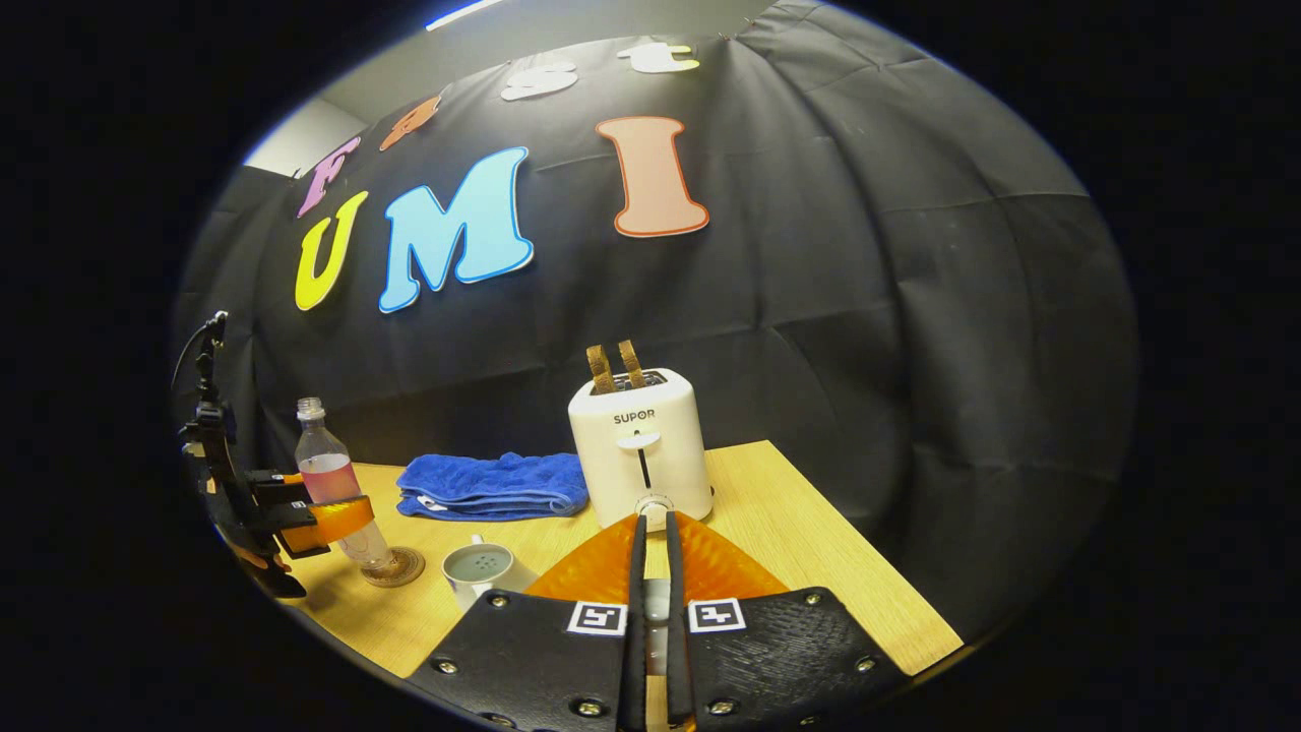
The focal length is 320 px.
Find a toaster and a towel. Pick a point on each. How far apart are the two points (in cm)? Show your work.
Toaster: at (634, 425), depth ≈ 28.0 cm
Towel: at (458, 489), depth ≈ 38.4 cm
Difference across the image ≈ 29.9 cm
Depth difference = 38.4 - 28.0 = 10.4 cm
Total distance = sqrt(difference across the image^2 + depth difference^2) = sqrt(29.9^2 + 10.4^2) = 31.7 cm
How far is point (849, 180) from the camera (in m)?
0.367
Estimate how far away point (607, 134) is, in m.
0.453
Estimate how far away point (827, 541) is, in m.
0.222
